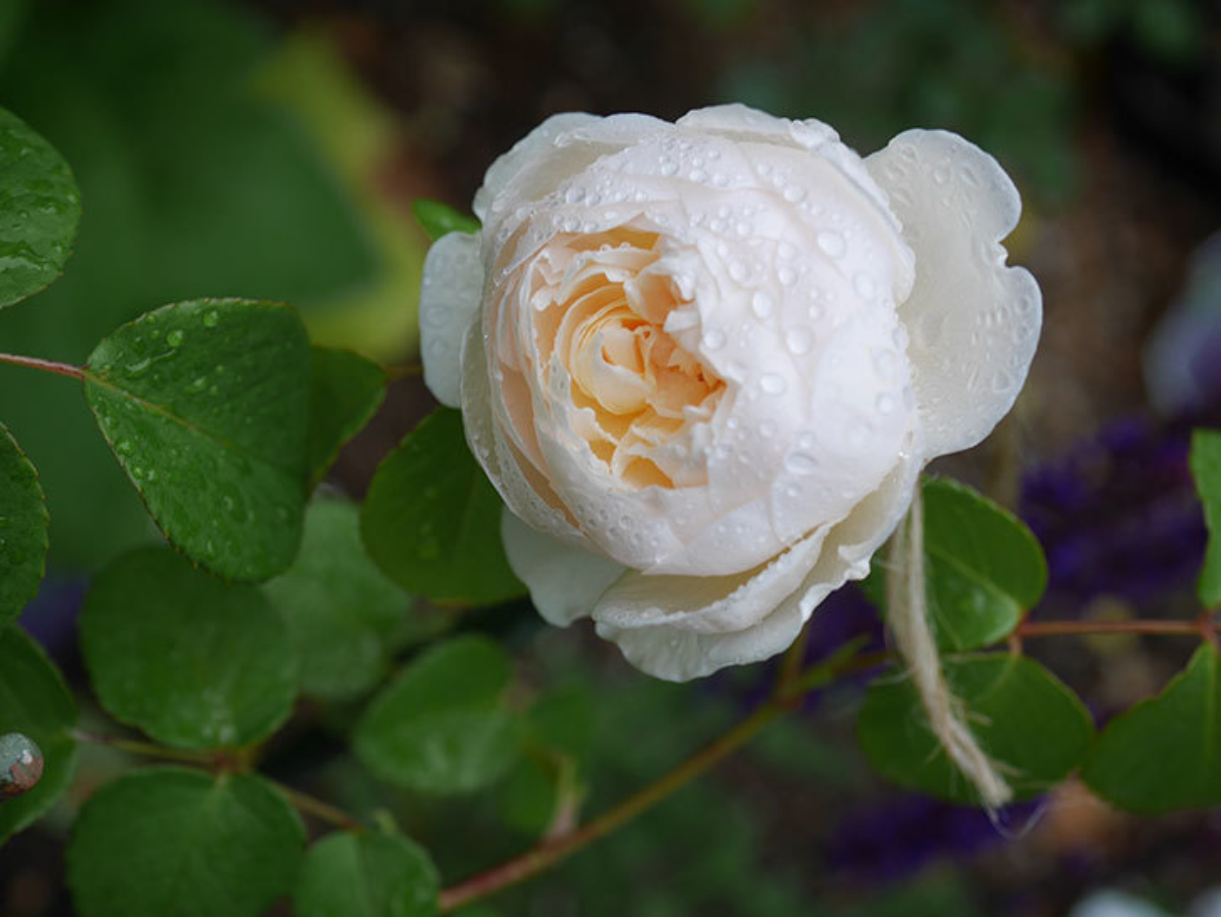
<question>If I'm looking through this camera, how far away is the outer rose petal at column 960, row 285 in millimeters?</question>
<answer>about 242 millimeters</answer>
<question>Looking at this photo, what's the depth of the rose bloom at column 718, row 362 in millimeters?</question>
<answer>about 229 millimeters</answer>
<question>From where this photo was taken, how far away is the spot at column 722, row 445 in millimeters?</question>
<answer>about 229 millimeters</answer>
